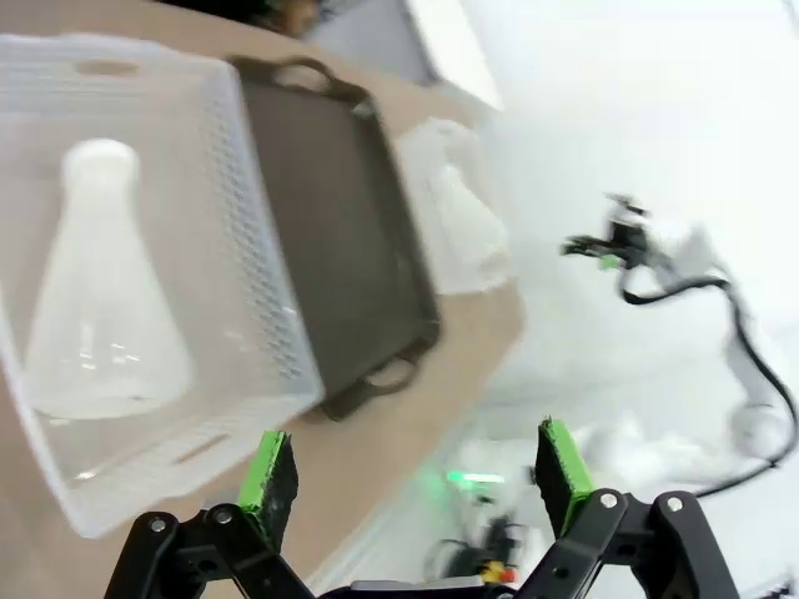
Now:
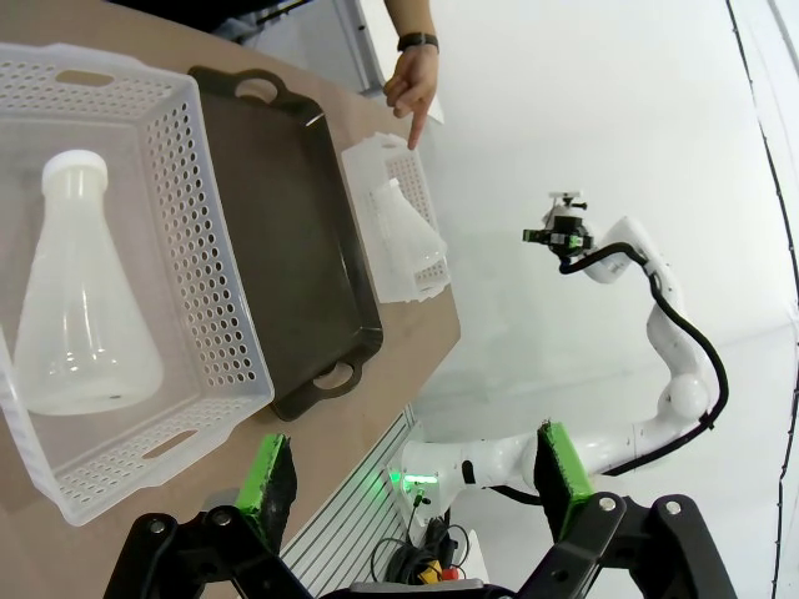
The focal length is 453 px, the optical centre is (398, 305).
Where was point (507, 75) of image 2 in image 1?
[565, 59]
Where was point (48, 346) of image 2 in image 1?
[63, 345]
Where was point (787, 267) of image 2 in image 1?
out of view
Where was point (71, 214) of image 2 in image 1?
[92, 206]
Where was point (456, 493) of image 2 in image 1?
[521, 492]
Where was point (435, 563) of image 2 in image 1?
[495, 564]
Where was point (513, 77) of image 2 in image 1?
[572, 62]
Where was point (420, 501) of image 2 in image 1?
[482, 500]
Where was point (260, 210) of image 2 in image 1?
[308, 199]
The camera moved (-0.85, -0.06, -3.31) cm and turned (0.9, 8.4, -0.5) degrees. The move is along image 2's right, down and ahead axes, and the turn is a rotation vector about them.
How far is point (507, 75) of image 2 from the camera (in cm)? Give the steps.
Same point in image 1: (565, 59)
Lens distortion: too large to triangulate
Depth by eye ≈ 150.8 cm
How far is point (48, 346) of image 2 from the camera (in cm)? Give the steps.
Same point in image 1: (63, 345)
Lens distortion: too large to triangulate
Depth by eye ≈ 19.6 cm
